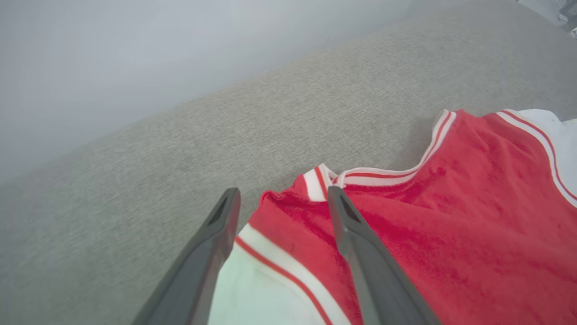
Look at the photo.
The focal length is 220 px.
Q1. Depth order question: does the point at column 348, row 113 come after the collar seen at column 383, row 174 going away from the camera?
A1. yes

